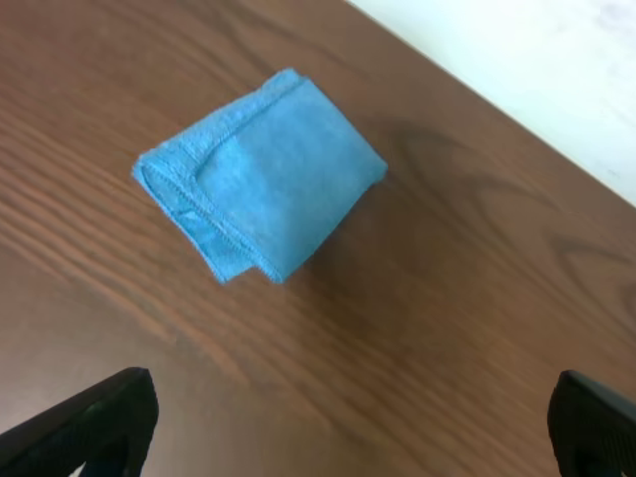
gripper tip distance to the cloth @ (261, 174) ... 21.1 centimetres
